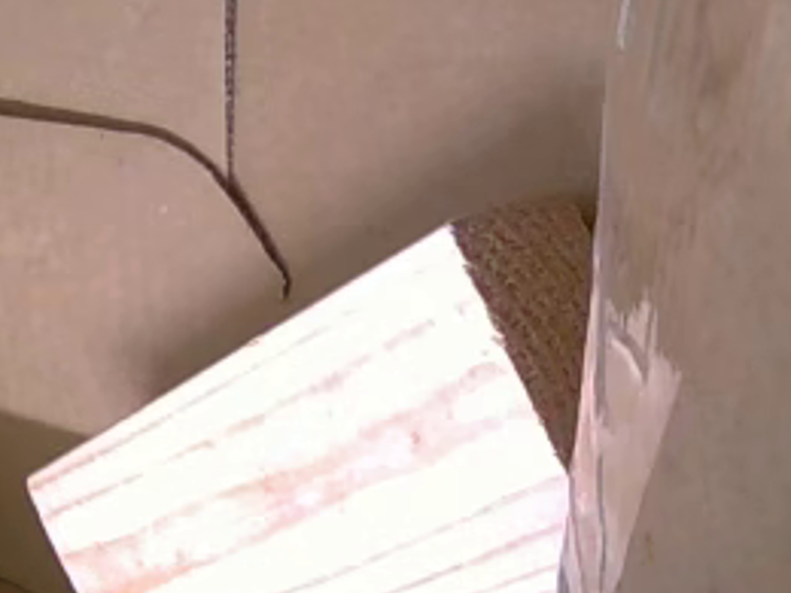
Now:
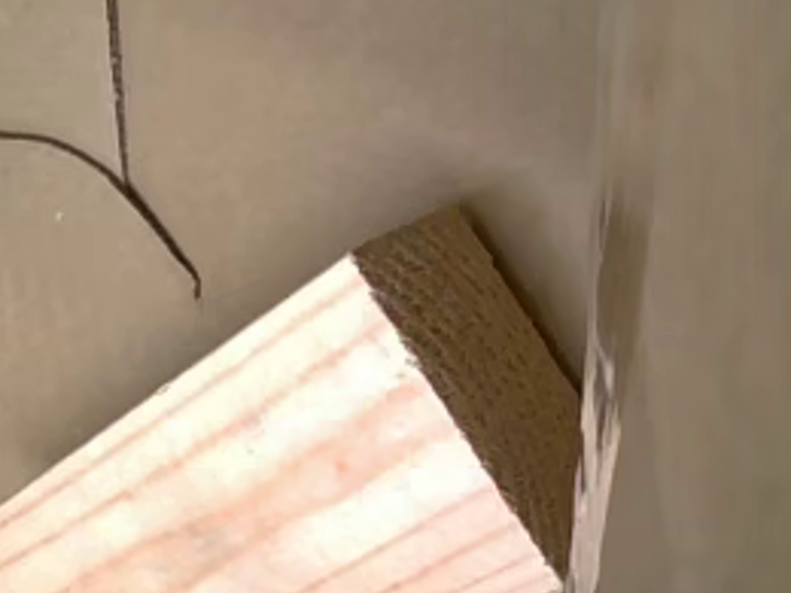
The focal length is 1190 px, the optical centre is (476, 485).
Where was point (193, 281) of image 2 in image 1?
[282, 278]
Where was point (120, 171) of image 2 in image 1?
[225, 168]
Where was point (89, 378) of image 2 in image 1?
[184, 359]
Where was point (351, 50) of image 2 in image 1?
[451, 57]
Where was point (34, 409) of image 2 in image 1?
[131, 386]
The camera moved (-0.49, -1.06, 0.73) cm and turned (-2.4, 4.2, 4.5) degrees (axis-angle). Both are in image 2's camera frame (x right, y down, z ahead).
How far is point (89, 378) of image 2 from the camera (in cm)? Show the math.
Same point in image 1: (184, 359)
Lens distortion: small
Corrected for the turn = (184, 359) rotated by (2.4, -4.2, -4.5) degrees = (77, 333)
Parallax in y = 333 - 378 = -45 px
Pixels from centre = 333 - 485 = -152 px
Depth = (focal length * move down - pixels from centre * move ahead) / parallax = (1190 * (-1.06) - (-152) * 0.73) / (-45) = (-1261.4 - (-110.96)) / (-45) = -1150.44 / (-45) = 25.6 cm
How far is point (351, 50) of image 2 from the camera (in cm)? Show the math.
Same point in image 1: (451, 57)
Lens distortion: small
Corrected for the turn = (451, 57) rotated by (2.4, -4.2, -4.5) degrees = (326, 4)
Parallax in y = 4 - 50 = -46 px
Pixels from centre = 4 - 485 = -481 px
Depth = (focal length * move down - pixels from centre * move ahead) / parallax = (1190 * (-1.06) - (-481) * 0.73) / (-46) = (-1261.4 - (-351.13)) / (-46) = -910.27 / (-46) = 19.8 cm
